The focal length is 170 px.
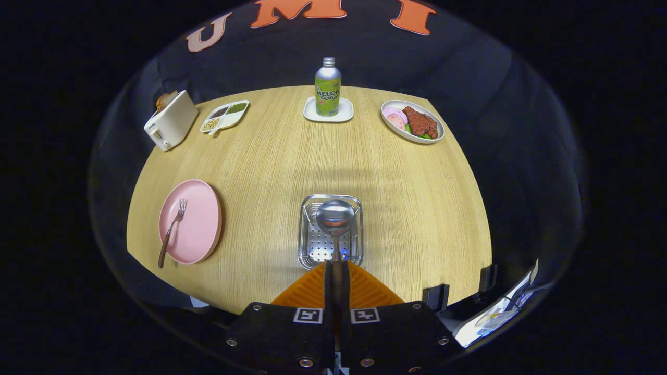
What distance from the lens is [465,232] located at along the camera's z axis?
0.924ft

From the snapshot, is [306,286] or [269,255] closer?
[306,286]

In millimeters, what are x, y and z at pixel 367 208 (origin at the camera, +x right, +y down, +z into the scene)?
(52, 29, 298)

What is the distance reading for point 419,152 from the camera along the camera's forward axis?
0.367 metres

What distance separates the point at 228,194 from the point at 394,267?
35.1 cm

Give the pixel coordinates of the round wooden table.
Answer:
(416, 198)

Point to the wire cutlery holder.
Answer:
[306,245]

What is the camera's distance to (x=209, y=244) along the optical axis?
0.240 meters

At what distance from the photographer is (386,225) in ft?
0.937

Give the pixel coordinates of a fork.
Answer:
(165, 245)

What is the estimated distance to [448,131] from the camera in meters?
0.424

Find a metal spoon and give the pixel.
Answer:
[335, 217]

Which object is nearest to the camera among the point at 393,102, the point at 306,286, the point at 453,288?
the point at 306,286

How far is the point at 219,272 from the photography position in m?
0.229

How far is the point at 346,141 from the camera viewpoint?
37.0 cm

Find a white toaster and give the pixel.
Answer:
[170,121]

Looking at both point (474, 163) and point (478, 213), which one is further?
point (474, 163)

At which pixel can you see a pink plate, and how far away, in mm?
(200, 223), 256 mm

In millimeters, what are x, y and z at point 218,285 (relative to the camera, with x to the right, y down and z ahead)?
(-227, 197, 216)

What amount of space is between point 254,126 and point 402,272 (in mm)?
513

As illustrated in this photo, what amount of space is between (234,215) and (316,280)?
0.251 m

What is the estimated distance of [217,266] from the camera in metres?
0.232

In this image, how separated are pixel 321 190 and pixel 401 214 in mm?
156
